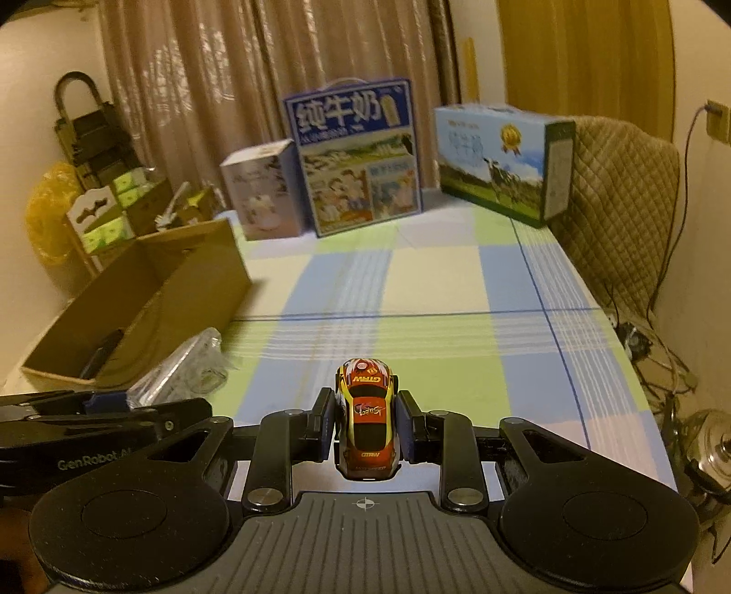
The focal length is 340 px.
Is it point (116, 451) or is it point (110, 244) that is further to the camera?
point (110, 244)

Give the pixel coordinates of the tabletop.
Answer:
(457, 283)

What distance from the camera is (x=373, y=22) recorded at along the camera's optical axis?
1080 mm

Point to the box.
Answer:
(151,293)

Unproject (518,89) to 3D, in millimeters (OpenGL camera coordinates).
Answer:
(342, 507, -585)

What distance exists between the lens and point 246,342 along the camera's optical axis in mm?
455

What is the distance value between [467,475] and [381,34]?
64.49 inches

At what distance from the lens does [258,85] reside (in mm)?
1297

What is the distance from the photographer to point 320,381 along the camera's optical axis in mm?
383

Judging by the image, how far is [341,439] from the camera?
118 mm

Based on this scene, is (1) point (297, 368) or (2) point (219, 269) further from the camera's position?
(2) point (219, 269)

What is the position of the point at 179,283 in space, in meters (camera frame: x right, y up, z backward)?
(-0.224, 0.040, -0.370)

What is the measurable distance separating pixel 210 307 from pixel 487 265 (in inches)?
16.36

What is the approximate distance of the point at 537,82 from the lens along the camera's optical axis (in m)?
0.561

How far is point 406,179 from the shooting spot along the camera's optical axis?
2.053ft

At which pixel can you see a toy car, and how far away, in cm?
(367,421), 12.0 cm

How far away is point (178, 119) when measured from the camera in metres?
1.442

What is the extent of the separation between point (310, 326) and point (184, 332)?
0.556 ft

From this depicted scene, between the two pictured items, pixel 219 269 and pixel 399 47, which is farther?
pixel 399 47

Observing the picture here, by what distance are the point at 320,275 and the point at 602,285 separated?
0.747 metres
